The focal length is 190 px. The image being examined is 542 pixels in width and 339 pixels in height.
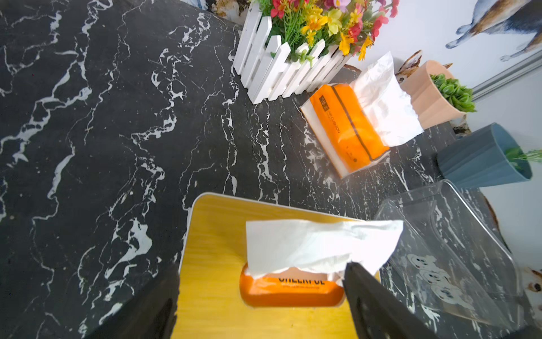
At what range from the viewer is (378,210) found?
1.233 feet

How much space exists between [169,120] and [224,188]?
4.85 inches

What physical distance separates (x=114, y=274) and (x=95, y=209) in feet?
0.227

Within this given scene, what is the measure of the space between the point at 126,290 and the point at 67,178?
133 millimetres

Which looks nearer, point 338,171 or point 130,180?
point 130,180

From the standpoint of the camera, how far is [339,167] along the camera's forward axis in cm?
35.2

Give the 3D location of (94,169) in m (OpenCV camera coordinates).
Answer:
(-0.200, 0.004, 0.222)

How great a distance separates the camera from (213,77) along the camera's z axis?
1.100 ft

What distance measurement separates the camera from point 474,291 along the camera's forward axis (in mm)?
259

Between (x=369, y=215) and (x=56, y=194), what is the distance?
45.9 centimetres

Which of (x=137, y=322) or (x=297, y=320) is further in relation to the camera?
(x=297, y=320)

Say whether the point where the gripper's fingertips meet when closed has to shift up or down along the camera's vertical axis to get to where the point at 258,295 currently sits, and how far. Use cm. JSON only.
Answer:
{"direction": "down", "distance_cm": 5.2}

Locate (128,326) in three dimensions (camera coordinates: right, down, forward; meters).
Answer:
(-0.044, 0.048, 0.060)

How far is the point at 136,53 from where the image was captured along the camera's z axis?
0.966 feet

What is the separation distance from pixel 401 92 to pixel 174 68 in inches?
15.08

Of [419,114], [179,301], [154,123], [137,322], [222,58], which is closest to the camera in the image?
[137,322]

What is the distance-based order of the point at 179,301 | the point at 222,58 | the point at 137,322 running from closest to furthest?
the point at 137,322
the point at 179,301
the point at 222,58

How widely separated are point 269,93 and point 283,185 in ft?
0.534

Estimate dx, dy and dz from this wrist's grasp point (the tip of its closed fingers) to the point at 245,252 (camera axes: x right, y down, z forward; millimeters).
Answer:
(-17, 20, 69)

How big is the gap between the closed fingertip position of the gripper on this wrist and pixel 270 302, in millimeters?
87

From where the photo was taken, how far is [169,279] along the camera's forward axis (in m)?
0.085

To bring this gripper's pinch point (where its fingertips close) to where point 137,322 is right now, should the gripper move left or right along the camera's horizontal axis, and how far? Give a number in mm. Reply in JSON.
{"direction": "left", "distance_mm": 43}

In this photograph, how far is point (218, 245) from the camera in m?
0.158

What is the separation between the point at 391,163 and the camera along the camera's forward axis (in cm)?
44.9

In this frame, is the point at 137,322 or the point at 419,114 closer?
the point at 137,322

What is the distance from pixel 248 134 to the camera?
1.055 ft

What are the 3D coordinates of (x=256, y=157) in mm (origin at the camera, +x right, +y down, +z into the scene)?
(-14, -13, 312)
